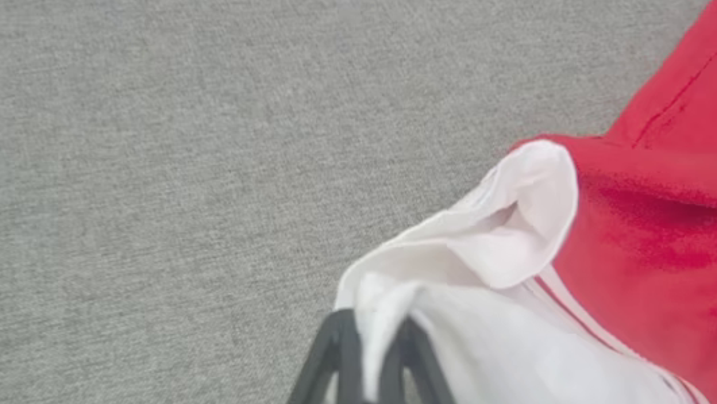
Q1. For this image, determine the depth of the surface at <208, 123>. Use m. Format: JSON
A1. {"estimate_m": 0.245}

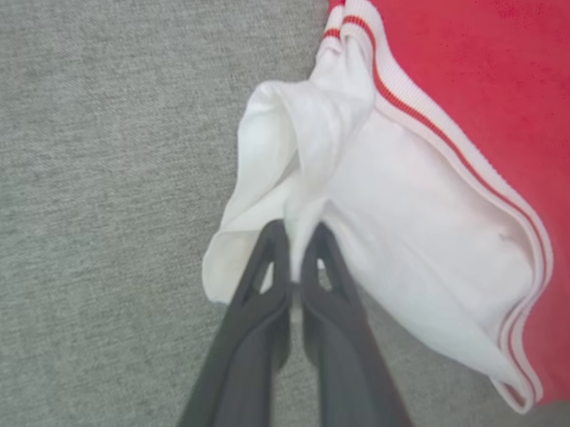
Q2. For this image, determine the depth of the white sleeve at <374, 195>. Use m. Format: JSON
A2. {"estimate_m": 0.149}

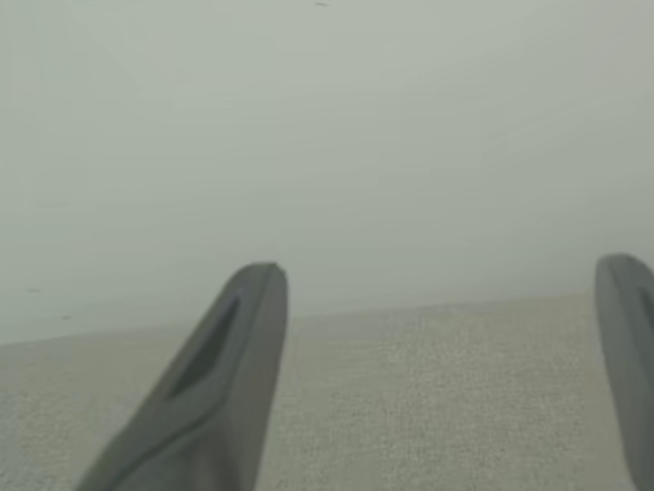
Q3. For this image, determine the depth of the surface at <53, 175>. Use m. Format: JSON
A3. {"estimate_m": 0.664}

